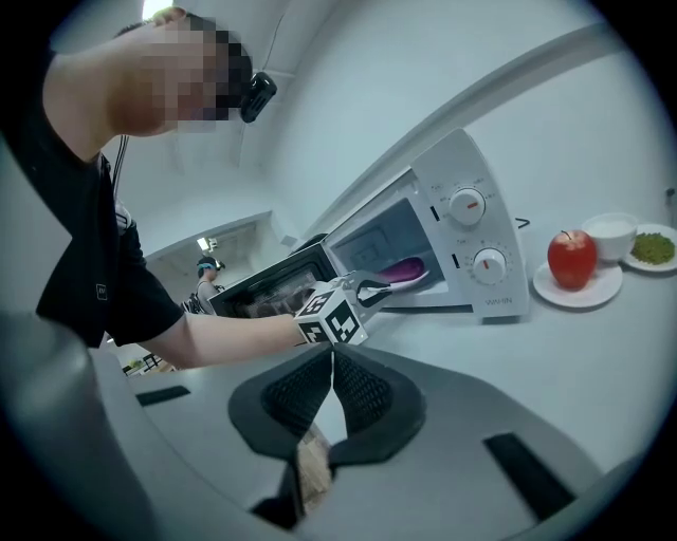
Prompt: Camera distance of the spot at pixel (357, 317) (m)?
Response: ~0.239 m

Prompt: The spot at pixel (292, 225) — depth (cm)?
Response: ~261.9 cm

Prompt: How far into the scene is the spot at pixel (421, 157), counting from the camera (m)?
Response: ~0.160 m

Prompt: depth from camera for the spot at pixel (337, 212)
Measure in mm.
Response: ~1962 mm

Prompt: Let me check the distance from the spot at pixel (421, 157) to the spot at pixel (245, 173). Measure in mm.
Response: ~3191 mm

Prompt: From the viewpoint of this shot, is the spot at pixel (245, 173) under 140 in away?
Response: Yes

